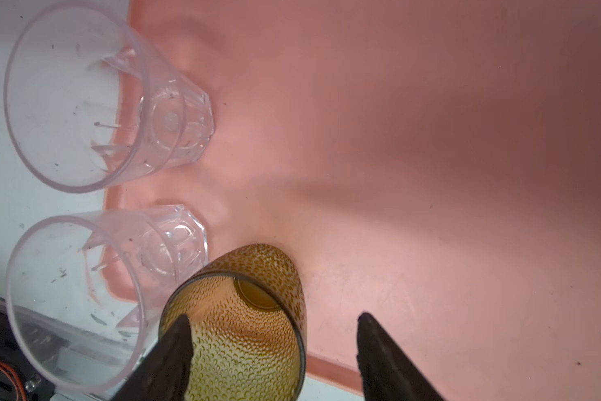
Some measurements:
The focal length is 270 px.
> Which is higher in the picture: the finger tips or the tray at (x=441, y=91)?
the tray at (x=441, y=91)
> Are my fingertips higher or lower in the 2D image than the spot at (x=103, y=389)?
higher
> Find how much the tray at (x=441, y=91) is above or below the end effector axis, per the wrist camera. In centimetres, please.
up by 5.3
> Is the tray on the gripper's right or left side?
right
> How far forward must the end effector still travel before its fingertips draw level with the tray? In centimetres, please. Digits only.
11.9
